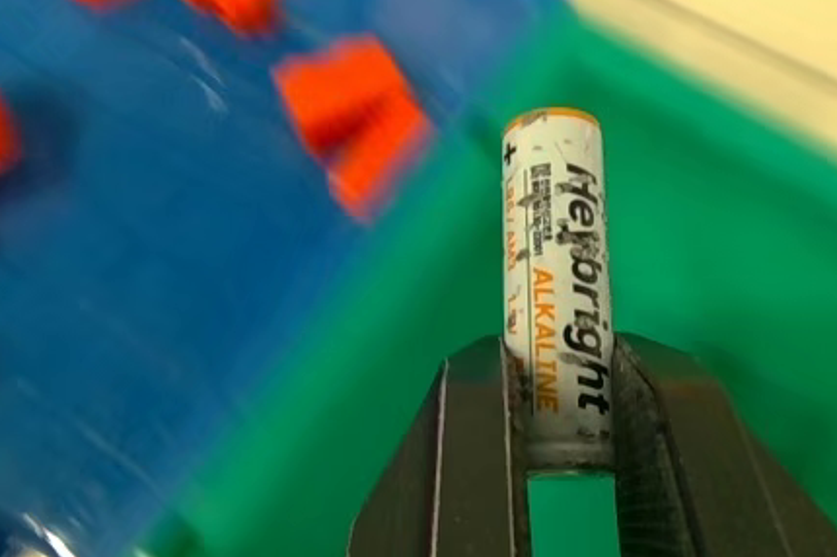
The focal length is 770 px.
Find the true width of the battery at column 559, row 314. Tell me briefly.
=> Just about 1.3 cm.
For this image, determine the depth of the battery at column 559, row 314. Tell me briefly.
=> 9.6 cm or so.
